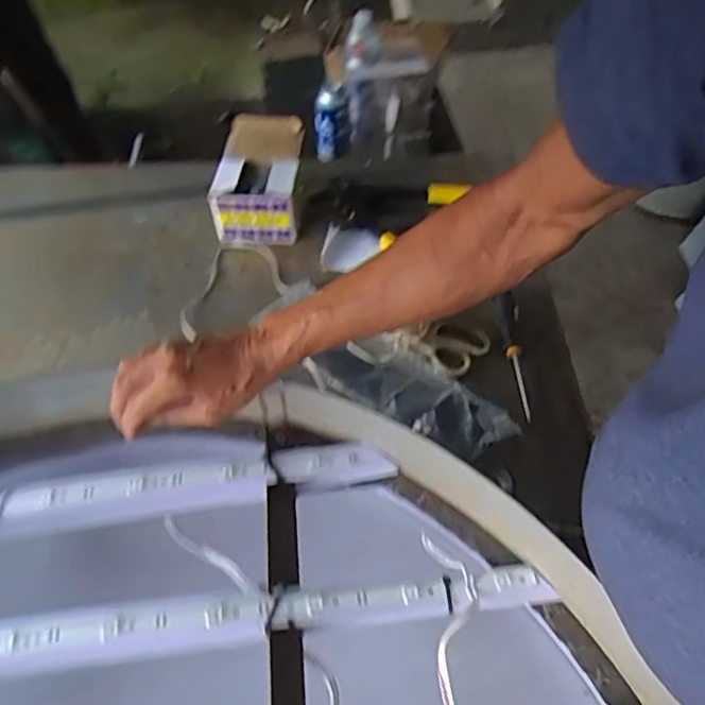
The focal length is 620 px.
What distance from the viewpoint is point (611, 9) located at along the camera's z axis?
1.023 ft

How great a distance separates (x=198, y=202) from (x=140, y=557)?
1.626 feet

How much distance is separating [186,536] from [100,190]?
0.622m

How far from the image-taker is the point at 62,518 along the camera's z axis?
0.532 metres

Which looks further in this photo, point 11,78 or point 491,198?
point 11,78

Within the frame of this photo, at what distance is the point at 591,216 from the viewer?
0.410 m

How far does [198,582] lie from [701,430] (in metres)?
0.549

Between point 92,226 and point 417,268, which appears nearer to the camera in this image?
point 417,268

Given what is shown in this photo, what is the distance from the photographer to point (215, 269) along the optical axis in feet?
2.798

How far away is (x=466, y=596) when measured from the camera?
0.502 meters

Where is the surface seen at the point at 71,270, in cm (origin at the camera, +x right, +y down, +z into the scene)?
(-39.6, -11.6, 87.2)

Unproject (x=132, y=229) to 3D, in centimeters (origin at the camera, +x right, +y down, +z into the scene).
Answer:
(-33.5, -18.6, 94.0)

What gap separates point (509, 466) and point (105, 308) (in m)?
0.539

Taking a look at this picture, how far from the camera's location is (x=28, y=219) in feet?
3.114

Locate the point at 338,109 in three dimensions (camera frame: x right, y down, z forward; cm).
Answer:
(-2.7, -45.8, 116.9)

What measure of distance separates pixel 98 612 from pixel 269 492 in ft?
0.528

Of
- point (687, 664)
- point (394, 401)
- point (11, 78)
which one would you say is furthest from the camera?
point (11, 78)

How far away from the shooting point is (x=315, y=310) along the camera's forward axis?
51.2 centimetres

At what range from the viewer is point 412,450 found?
1.764ft

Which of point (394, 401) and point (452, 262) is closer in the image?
point (452, 262)

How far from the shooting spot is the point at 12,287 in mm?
845

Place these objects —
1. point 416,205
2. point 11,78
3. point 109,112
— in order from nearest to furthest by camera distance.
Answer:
point 416,205 < point 11,78 < point 109,112

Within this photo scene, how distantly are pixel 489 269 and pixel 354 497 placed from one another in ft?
0.788
